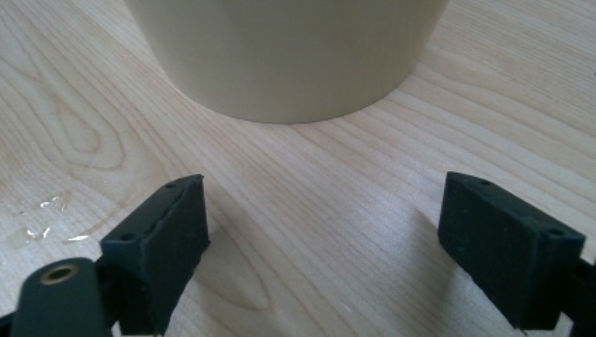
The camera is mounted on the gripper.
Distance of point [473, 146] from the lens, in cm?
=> 12.0 centimetres.
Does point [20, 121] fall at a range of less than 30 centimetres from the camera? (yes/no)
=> Yes.
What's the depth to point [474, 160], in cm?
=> 11.6 centimetres.
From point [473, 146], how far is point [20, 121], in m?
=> 0.185 metres.
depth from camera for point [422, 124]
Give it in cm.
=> 12.5 centimetres.
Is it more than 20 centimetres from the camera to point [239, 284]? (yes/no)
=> No.
